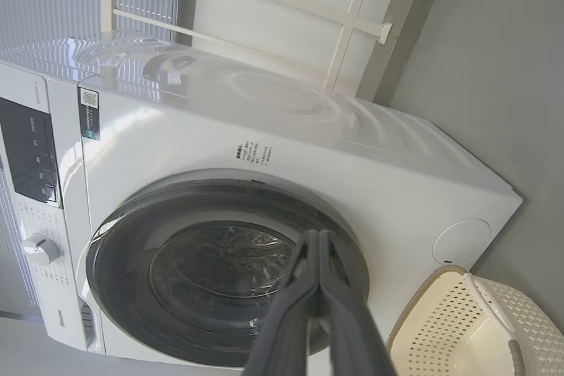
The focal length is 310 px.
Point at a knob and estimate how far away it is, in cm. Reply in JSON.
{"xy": [41, 248], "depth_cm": 46.9}
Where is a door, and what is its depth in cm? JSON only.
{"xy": [122, 289], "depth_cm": 48.6}
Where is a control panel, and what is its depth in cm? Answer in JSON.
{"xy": [29, 153], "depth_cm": 40.3}
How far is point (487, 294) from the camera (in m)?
0.400
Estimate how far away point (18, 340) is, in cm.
158.7
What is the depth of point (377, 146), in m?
0.482
